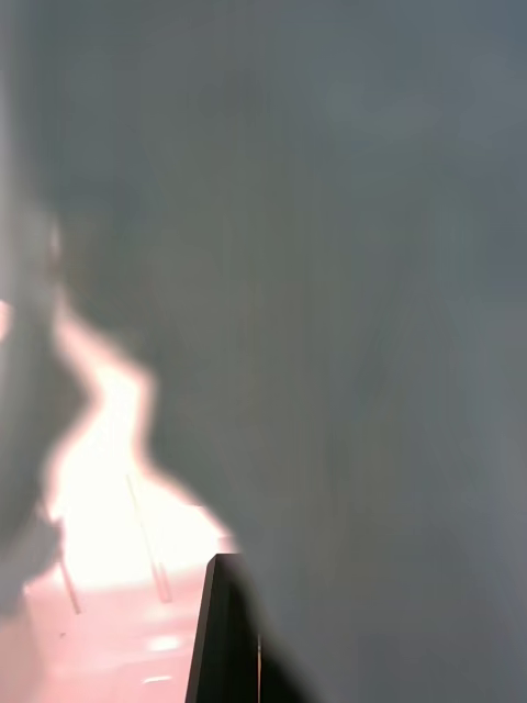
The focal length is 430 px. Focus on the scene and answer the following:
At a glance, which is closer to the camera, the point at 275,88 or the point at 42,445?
the point at 275,88

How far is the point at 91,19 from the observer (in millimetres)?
177

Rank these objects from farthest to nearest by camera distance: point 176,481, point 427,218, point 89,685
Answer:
1. point 89,685
2. point 176,481
3. point 427,218

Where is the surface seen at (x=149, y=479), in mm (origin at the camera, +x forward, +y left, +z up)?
(208, 54, -62)

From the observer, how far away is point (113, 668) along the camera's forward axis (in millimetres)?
229

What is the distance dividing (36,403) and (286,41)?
7.68 inches

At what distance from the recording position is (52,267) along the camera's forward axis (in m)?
0.183

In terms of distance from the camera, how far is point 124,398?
191mm

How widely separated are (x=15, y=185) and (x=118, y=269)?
5.7 centimetres

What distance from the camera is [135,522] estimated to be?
216 mm

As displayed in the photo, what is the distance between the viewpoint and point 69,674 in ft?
0.752

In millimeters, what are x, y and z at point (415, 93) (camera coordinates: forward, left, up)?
(171, -62, 104)

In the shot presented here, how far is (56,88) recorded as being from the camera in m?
0.182

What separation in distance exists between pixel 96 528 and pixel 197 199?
16.7 centimetres

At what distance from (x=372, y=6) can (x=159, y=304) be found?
14.8 cm

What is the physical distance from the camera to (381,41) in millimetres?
172

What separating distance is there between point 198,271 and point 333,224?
0.193 ft

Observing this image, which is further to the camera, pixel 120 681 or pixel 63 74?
pixel 120 681

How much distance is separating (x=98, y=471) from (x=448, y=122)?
22.0cm

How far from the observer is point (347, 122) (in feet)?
0.585

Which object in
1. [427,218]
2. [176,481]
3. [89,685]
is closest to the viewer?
[427,218]

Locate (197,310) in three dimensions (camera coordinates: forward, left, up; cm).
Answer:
(18.4, 2.7, 1.8)
